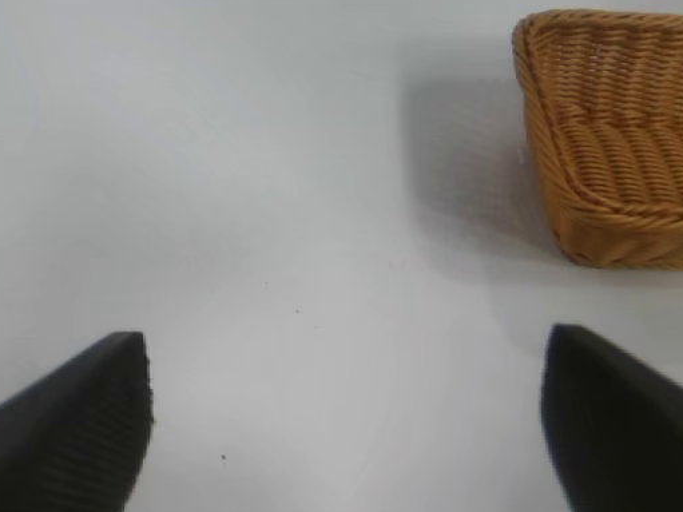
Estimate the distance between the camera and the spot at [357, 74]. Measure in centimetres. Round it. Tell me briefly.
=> 57 centimetres, roughly.
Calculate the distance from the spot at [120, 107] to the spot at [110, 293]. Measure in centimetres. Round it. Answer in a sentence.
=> That's roughly 18 centimetres.
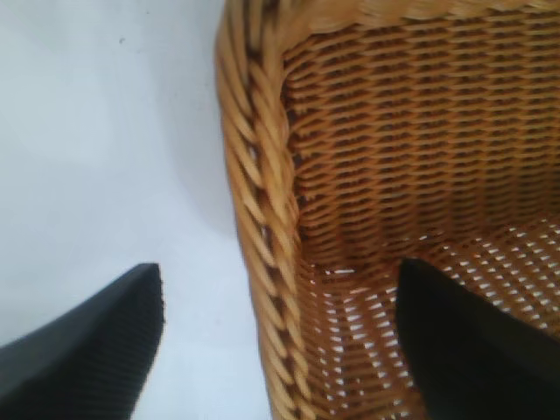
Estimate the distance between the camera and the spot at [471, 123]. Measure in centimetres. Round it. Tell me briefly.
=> 23 centimetres, roughly.
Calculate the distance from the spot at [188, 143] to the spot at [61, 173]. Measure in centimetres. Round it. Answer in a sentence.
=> That's roughly 6 centimetres.
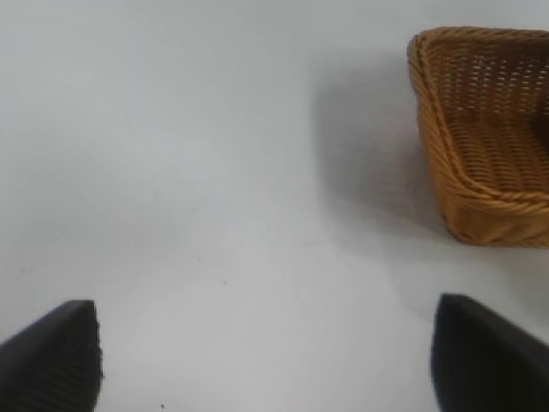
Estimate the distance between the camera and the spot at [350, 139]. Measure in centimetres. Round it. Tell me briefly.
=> 53 centimetres, roughly.
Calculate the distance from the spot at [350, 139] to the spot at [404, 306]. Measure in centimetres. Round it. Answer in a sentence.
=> That's roughly 17 centimetres.
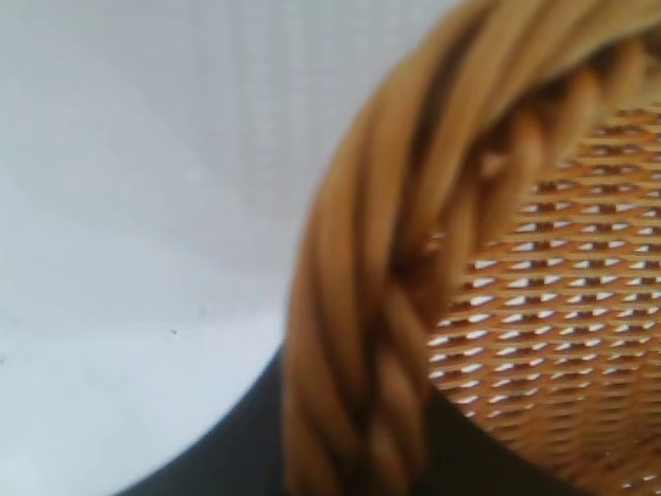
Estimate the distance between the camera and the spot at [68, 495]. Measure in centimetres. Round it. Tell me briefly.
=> 24 centimetres, roughly.
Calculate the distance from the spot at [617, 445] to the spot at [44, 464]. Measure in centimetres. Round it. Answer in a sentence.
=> That's roughly 20 centimetres.
